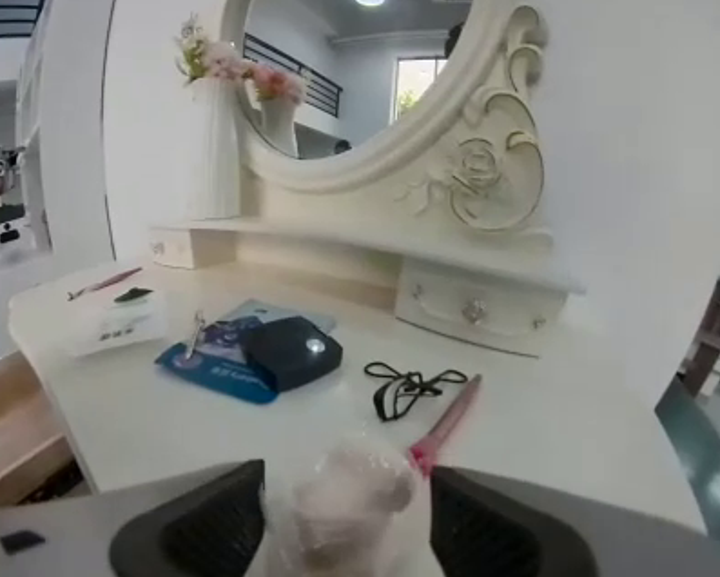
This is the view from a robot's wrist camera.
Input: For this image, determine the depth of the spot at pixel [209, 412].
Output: About 0.155 m.
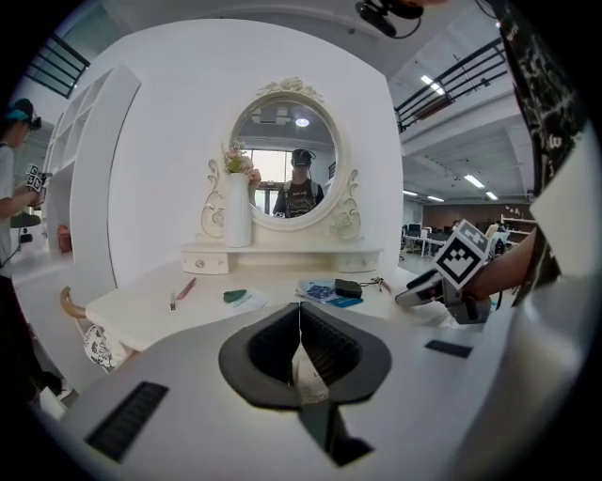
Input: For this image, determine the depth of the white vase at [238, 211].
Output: About 0.428 m.
